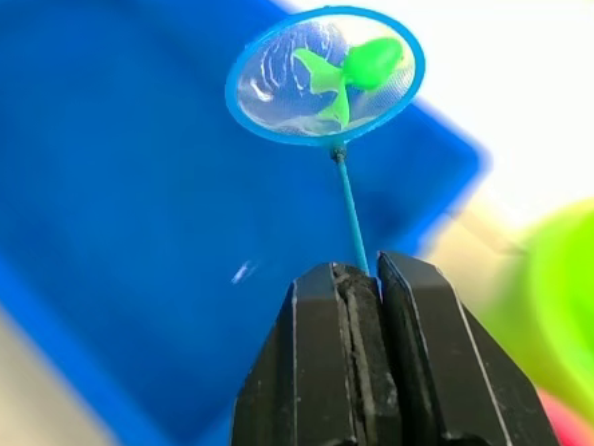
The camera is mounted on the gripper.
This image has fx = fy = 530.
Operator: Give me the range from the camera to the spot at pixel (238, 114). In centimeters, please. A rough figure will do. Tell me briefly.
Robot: The depth of the spot at pixel (238, 114) is 20 centimeters.
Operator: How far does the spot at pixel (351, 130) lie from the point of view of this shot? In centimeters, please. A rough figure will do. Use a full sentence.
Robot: The spot at pixel (351, 130) lies at roughly 19 centimeters from the camera.
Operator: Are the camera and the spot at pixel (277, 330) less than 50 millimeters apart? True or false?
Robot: False
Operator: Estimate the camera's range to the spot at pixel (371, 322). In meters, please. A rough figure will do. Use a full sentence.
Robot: The distance between the lens and the spot at pixel (371, 322) is 0.07 meters.
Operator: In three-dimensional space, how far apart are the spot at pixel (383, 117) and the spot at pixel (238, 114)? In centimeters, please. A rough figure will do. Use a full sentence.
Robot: The segment joining the spot at pixel (383, 117) and the spot at pixel (238, 114) has a length of 5 centimeters.
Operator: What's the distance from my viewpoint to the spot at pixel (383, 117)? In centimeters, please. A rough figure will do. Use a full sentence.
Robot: Seen from the camera, the spot at pixel (383, 117) lies at a depth of 19 centimeters.
